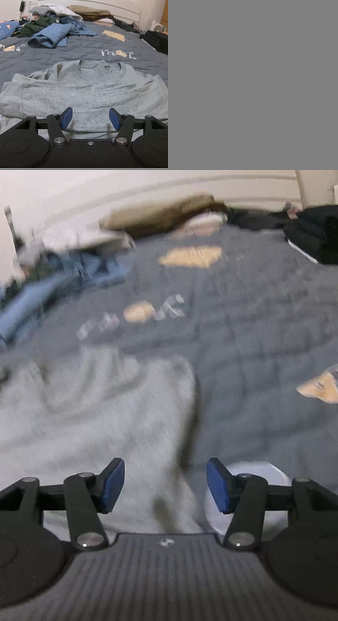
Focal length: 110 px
Need depth of the grey quilt at (45, 57) from the camera. Reply in plain English.
Answer:
Roughly 14.4 inches.
How far away does the point at (24, 14) sit from the point where this was shot? Reply in plain English.
Answer:
Looks like 52.5 inches.
Need the closer of the grey shirt at (87, 89) and the point at (33, 132) to the camera. Reply in plain English.
Answer:
The point at (33, 132) is closer.
Guess how far the point at (3, 61) is from the lens. Reply in plain English.
Answer:
It's about 12.7 inches away.
Say whether the point at (16, 86) sits closer to the lens than the point at (104, 43) does.
Answer:
yes
